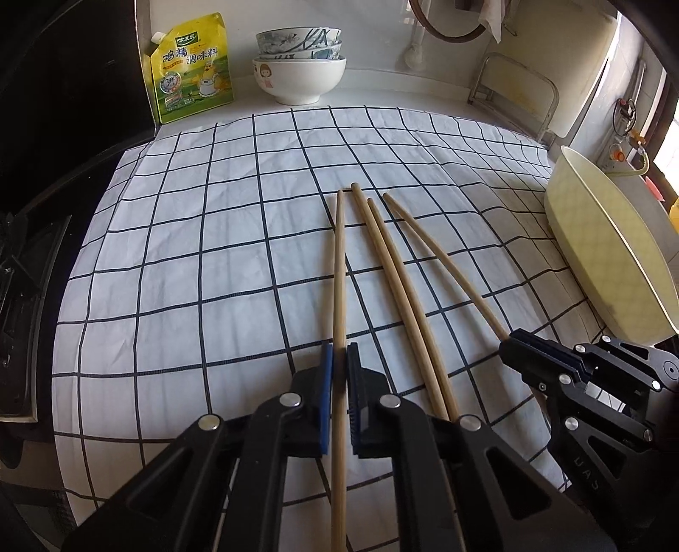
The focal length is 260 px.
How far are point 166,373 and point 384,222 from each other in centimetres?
17.8

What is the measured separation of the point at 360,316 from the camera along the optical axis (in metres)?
0.148

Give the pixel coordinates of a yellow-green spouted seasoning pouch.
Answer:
[189,68]

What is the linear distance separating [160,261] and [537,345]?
0.247 metres

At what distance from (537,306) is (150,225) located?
31.6 cm

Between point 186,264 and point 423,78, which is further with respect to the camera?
point 423,78

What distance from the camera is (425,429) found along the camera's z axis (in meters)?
0.064

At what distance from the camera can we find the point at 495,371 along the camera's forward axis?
135 millimetres

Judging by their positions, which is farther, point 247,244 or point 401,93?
point 401,93

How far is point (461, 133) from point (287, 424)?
1.339ft

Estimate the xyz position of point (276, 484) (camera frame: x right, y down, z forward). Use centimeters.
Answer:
(-1.5, 4.7, 4.7)

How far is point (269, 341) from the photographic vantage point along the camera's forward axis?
13.4 centimetres

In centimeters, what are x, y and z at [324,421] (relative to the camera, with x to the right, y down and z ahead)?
(-0.4, 4.3, 7.4)

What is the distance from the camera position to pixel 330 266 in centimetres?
16.3

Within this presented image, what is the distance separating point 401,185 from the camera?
217 millimetres

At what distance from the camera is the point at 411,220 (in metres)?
0.188

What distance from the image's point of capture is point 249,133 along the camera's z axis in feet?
0.798

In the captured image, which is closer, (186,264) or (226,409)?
(226,409)
